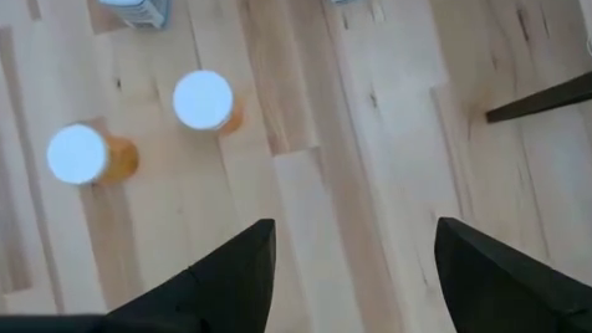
the white cap seen at 203,92_width ... 4cm
approx. length of the white-capped orange bottle seen at 92,157 ... 7cm
Euclidean the white-capped orange bottle seen at 92,157–the white cap seen at 203,92 ... 10cm
the white-capped orange bottle seen at 92,157 width estimate ... 4cm
